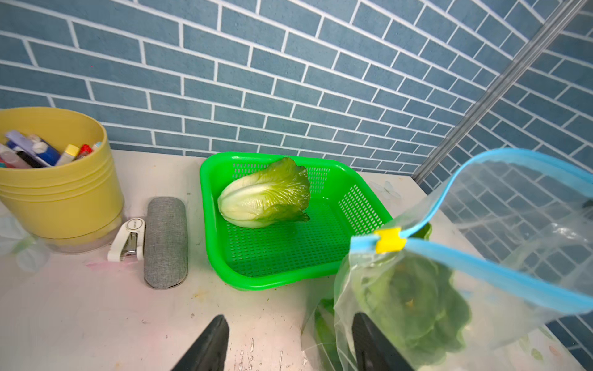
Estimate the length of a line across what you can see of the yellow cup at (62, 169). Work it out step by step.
True size ≈ 17.5 cm
Edges: (62, 109), (62, 251)
Size in pixels = 251 − 109 = 142 px
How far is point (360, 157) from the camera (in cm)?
71.7
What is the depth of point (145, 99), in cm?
41.8
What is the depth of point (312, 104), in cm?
52.6
